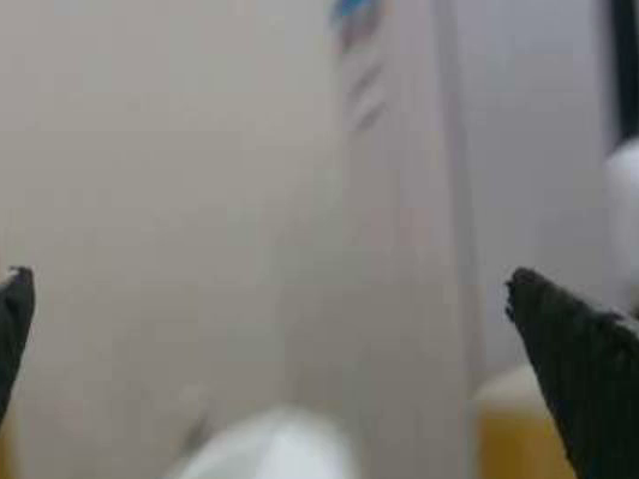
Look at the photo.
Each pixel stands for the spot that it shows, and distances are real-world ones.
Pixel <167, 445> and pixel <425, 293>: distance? 0.70 m
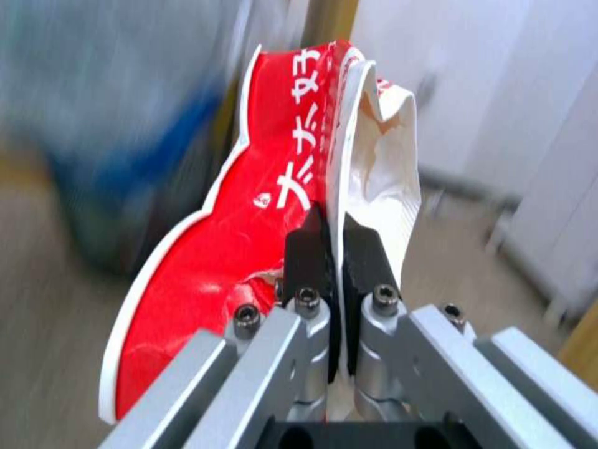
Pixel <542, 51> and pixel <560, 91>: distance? 0.19 m
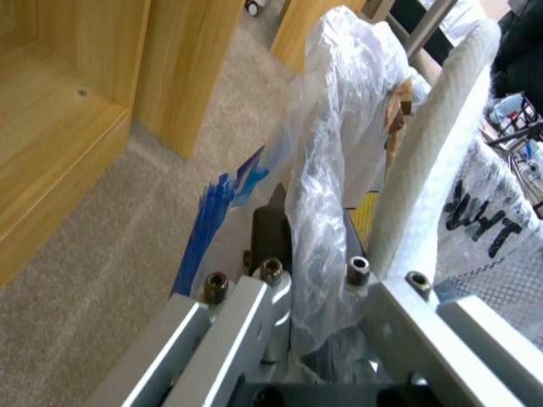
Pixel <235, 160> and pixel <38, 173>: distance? 0.45 m
